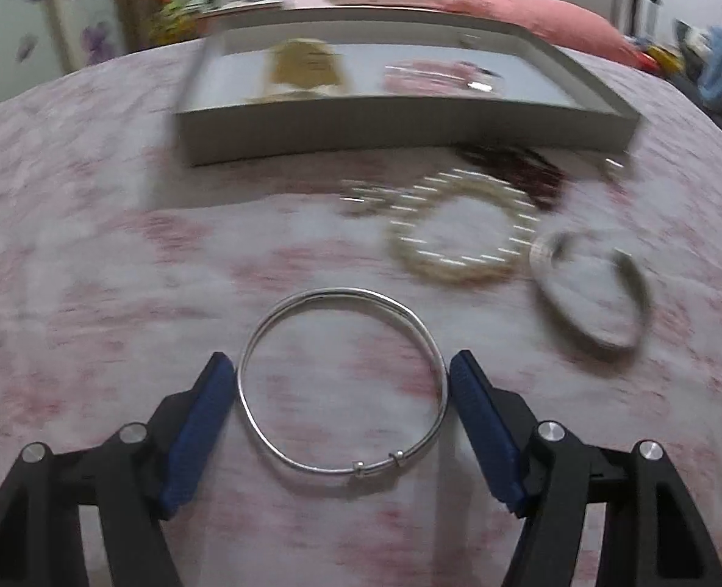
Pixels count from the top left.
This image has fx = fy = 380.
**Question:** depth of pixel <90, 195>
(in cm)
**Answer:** 17.0 cm

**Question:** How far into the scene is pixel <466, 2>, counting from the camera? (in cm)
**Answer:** 103.3 cm

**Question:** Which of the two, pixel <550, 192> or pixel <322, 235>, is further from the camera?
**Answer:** pixel <550, 192>

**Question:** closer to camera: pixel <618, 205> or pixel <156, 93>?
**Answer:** pixel <618, 205>

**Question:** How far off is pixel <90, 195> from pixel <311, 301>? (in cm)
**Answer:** 15.1 cm

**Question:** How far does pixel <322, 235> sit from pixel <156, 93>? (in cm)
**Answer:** 21.5 cm

